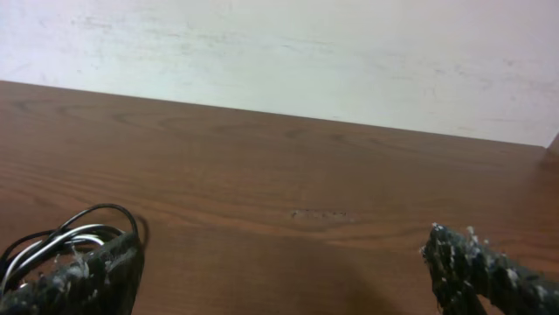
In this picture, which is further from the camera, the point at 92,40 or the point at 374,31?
the point at 92,40

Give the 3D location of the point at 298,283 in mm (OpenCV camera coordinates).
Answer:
(20, 121, 271)

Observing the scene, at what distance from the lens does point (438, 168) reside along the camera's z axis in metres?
0.47

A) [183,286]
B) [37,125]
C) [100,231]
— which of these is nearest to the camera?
[183,286]

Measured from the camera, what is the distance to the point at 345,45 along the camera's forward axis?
51.3cm

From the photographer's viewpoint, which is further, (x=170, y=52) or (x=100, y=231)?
(x=170, y=52)

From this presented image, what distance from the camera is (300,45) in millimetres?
520

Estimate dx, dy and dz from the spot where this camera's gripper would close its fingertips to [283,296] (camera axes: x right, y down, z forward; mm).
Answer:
(6, 93, 163)

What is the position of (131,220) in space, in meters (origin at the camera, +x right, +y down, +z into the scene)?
(-0.153, 0.067, 0.297)

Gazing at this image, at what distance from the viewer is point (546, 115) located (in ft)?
1.77

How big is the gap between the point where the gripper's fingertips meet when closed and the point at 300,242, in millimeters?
228

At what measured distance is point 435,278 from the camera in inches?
3.53

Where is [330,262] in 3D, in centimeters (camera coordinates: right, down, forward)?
(5.6, 11.0, 29.5)

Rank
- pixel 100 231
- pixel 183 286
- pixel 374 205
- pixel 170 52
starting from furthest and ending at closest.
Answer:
1. pixel 170 52
2. pixel 374 205
3. pixel 100 231
4. pixel 183 286

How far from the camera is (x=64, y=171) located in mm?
376

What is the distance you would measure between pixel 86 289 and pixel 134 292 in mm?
24

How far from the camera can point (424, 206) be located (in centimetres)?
38.8

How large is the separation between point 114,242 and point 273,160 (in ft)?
1.20

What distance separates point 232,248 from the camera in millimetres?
298

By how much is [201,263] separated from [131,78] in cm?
46.4

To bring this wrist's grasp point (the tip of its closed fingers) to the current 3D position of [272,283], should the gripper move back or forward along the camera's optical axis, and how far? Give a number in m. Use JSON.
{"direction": "forward", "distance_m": 0.173}

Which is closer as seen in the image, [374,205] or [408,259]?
[408,259]

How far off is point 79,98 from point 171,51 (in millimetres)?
215

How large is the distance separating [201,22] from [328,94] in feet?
0.90

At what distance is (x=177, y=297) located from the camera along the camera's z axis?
24.8cm

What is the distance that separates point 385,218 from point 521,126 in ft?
1.39

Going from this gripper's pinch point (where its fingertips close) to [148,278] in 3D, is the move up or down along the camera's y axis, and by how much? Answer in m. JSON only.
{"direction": "down", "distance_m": 0.078}
